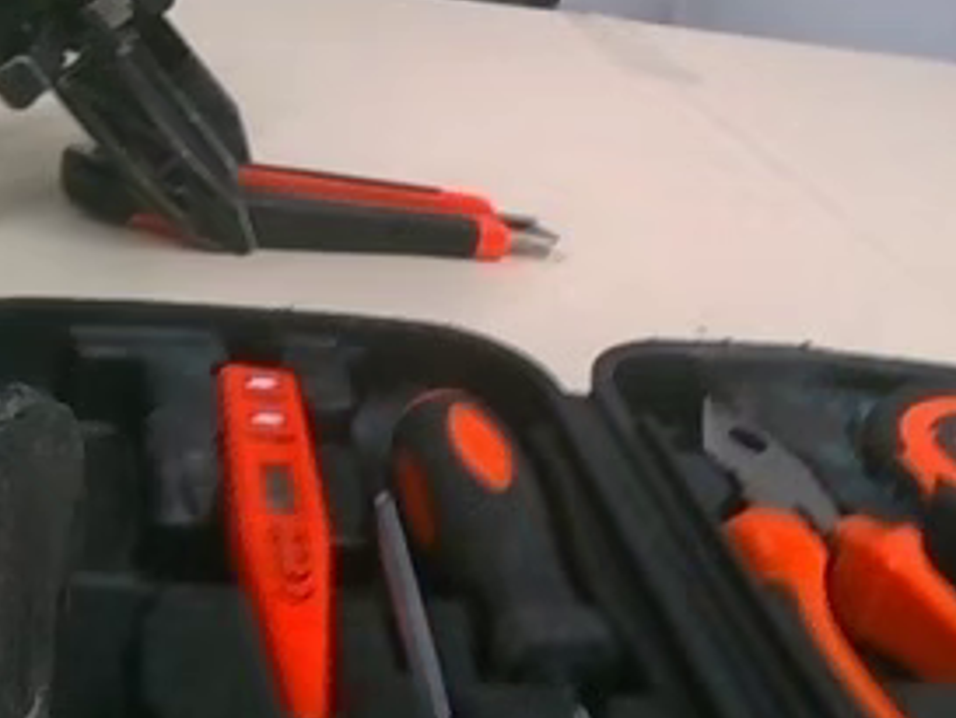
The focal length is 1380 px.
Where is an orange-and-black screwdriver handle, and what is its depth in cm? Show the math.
Pixel: (474, 509)
Endpoints: (441, 573), (547, 520)
Span in the image = √((547 - 441)² + (573 - 520)²) = 119 px
True span ≈ 2.2 cm
Distance from the camera = focal length · true span / span in the image = 1380 · 2.2 / 119 = 25.5 cm
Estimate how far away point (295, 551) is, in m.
0.240
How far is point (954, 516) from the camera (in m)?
0.289
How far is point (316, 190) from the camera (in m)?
0.431
